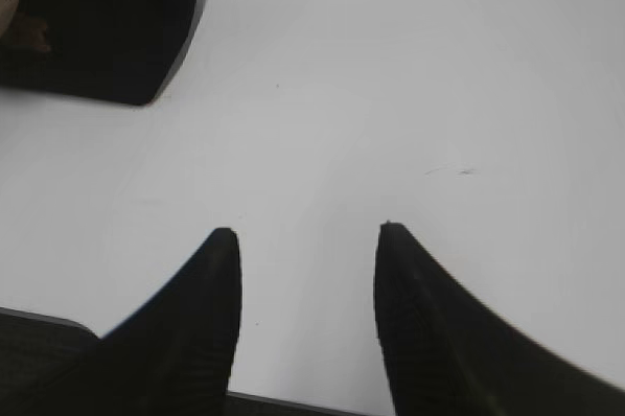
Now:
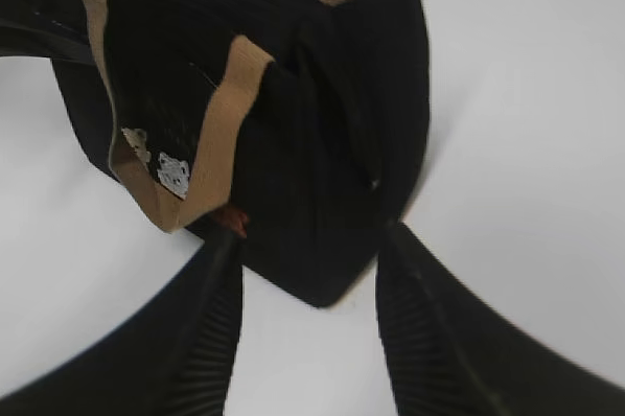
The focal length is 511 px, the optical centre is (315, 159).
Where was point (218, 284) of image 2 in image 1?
on the gripper
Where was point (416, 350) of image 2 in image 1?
on the gripper
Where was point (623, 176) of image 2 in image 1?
out of view
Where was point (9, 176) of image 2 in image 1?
out of view
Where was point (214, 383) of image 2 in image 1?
on the gripper
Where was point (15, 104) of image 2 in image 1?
out of view
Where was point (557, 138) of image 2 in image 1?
out of view
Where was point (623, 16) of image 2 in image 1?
out of view
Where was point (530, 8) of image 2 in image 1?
out of view
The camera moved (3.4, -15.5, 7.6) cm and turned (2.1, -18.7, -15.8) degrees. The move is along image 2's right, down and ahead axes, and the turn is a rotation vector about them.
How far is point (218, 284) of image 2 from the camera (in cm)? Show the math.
Match in image 1: it moves with the camera, so can't triangulate
Estimated depth ≈ 9.1 cm
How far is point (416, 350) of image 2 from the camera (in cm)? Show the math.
Match in image 1: it moves with the camera, so can't triangulate
Estimated depth ≈ 8.9 cm
